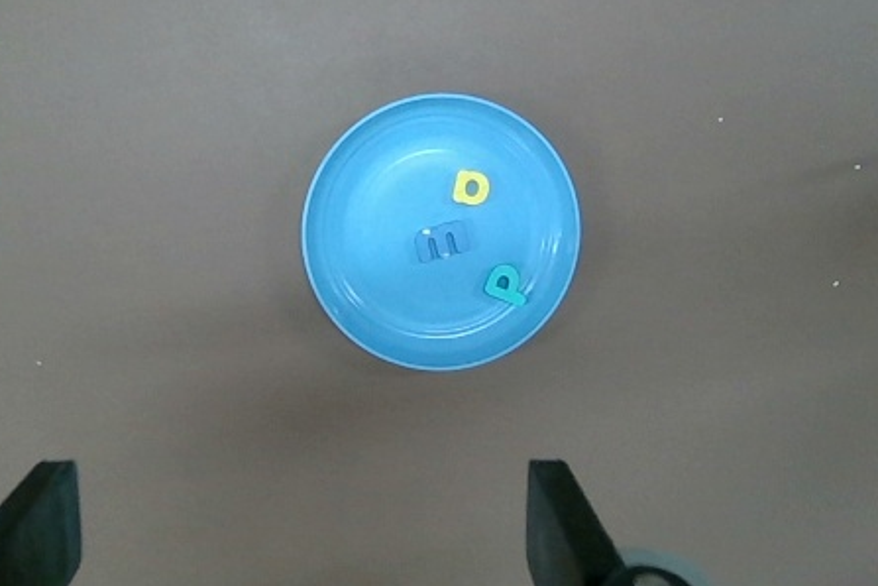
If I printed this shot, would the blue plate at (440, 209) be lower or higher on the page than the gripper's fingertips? higher
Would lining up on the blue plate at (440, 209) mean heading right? yes
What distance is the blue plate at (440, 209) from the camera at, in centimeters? 55.3 centimetres
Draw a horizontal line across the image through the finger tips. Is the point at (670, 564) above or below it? below
